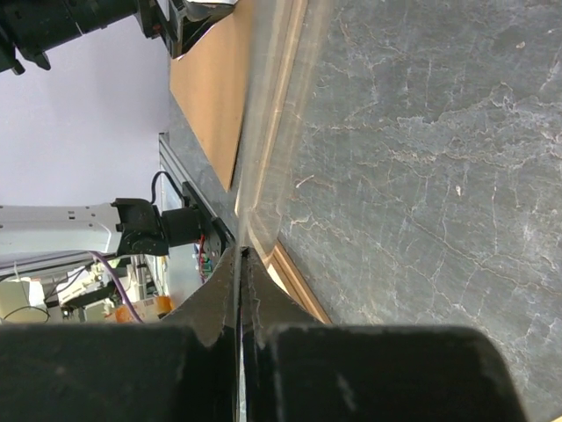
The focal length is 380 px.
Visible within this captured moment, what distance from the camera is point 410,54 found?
0.233 m

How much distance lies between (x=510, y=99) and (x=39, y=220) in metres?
0.526

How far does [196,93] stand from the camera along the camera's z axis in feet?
1.884

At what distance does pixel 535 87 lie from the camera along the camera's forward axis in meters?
0.180

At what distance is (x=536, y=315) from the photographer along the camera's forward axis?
0.195 m

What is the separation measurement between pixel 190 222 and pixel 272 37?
0.345 meters

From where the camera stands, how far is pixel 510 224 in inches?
7.84

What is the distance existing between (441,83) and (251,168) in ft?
0.851

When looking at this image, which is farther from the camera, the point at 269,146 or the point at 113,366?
the point at 269,146

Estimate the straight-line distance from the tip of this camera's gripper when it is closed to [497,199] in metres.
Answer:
0.138

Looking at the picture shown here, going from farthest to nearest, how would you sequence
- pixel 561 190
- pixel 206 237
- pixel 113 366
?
1. pixel 206 237
2. pixel 561 190
3. pixel 113 366

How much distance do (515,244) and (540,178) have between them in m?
0.035

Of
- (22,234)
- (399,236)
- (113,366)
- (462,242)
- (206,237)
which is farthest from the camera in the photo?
(206,237)

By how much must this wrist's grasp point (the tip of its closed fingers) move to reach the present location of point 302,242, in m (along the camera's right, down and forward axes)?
(0.036, 0.013, 0.228)

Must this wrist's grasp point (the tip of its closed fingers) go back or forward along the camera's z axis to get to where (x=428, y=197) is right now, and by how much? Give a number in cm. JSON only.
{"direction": "forward", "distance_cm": 9.0}

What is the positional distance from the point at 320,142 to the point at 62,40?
0.250m

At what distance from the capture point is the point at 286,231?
39.9 cm

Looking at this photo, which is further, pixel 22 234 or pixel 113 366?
pixel 22 234

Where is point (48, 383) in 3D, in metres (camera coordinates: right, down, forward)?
(-0.019, 0.014, 0.029)

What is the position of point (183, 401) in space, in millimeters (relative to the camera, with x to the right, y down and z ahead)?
(-9, 18, 35)

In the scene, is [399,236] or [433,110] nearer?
[433,110]

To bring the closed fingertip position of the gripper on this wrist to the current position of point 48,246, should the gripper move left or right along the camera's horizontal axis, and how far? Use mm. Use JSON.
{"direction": "left", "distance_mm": 303}

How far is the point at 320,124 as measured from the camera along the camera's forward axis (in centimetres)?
32.0

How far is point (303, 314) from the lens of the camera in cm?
8.3

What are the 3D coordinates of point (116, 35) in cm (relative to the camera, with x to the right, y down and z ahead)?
(-31.9, -34.0, 70.6)

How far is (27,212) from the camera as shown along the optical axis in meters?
0.479

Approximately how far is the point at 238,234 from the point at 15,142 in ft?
1.763
